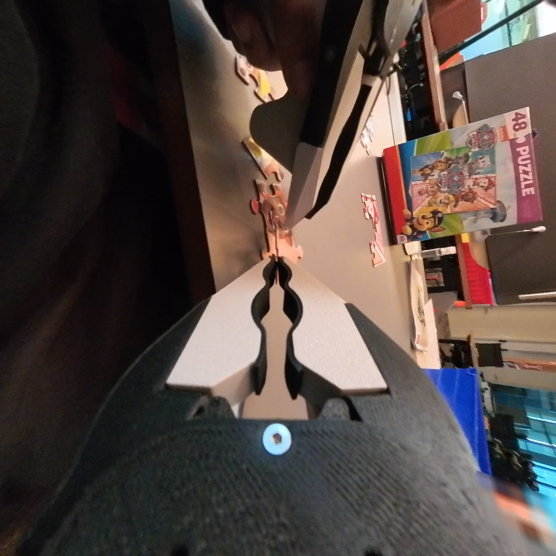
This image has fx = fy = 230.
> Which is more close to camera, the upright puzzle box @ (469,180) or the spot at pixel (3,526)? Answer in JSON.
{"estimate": "spot at pixel (3,526)"}
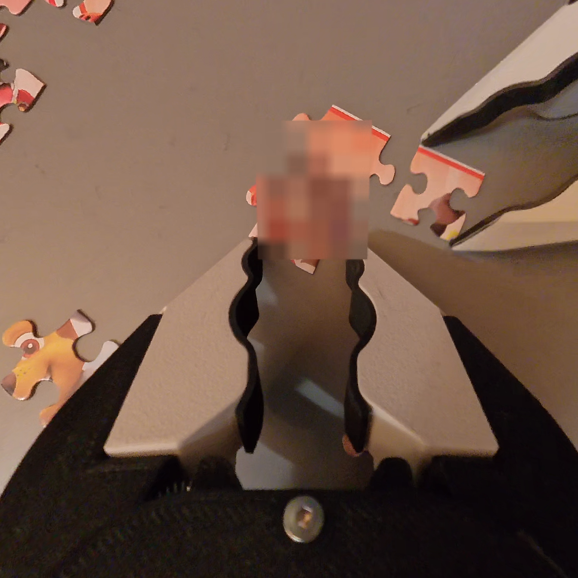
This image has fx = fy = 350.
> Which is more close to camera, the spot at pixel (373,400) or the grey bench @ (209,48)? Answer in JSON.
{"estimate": "spot at pixel (373,400)"}
